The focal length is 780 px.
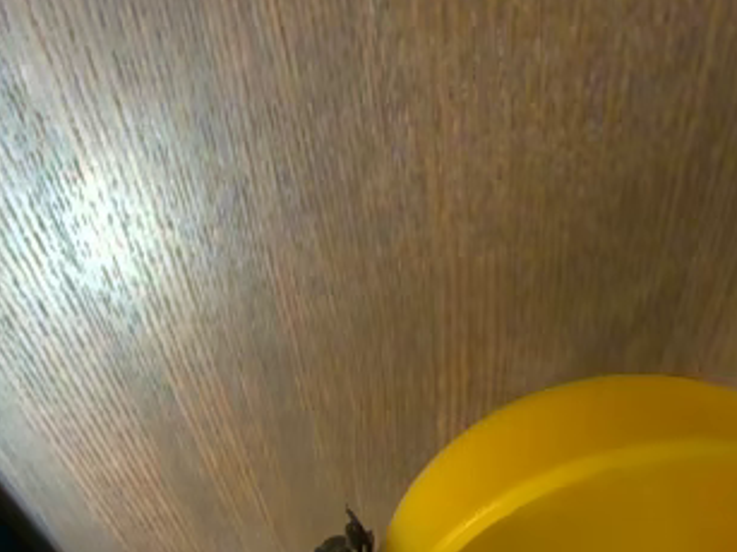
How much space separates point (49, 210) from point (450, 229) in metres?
0.09

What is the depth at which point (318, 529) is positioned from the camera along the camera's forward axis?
28.3 centimetres

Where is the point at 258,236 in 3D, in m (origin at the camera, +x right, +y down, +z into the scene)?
(-0.026, -0.009, 0.186)

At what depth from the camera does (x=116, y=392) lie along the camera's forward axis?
224 millimetres

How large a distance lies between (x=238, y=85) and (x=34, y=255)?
0.07 m

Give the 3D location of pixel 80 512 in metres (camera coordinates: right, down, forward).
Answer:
(-0.099, 0.082, 0.268)

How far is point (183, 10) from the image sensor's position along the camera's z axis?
0.483 feet

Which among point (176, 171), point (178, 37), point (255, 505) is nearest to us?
point (178, 37)

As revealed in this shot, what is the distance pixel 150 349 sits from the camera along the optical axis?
21.1 centimetres

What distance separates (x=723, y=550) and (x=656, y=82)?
0.10 m

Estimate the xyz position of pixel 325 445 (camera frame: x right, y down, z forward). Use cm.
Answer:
(-1.4, 5.4, 24.5)

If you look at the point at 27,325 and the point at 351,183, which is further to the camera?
the point at 27,325

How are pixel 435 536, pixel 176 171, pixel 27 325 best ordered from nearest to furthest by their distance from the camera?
pixel 435 536, pixel 176 171, pixel 27 325

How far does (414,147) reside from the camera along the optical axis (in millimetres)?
170

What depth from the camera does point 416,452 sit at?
0.25 m

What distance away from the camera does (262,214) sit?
0.594ft

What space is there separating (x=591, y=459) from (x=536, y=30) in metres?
0.10

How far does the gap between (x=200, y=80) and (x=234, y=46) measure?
1.0cm

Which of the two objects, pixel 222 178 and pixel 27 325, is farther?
pixel 27 325

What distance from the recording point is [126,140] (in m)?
0.17

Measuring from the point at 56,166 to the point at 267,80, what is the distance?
51 mm

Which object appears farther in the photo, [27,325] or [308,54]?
[27,325]

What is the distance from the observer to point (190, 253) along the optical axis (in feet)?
0.62
